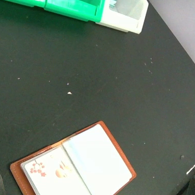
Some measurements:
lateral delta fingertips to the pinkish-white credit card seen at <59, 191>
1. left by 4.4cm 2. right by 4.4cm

1. left by 4.4cm

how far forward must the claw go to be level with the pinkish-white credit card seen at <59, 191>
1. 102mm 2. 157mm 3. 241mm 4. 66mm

1. 102mm

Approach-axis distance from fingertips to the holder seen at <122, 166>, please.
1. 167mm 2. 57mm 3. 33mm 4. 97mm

1. 167mm

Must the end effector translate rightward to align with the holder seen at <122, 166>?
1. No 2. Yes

2. Yes

